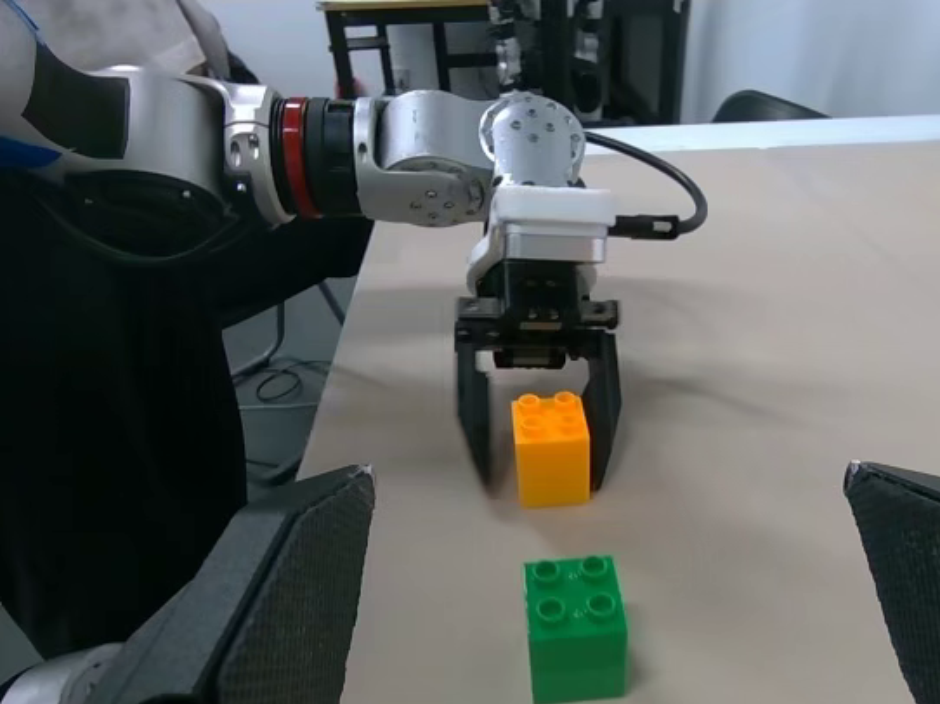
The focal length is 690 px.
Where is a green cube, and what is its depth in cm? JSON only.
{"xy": [573, 597], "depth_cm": 20.4}
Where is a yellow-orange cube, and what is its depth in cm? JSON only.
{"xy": [548, 425], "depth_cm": 27.7}
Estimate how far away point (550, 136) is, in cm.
33.7
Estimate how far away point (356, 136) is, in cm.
33.7
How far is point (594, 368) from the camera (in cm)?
31.3
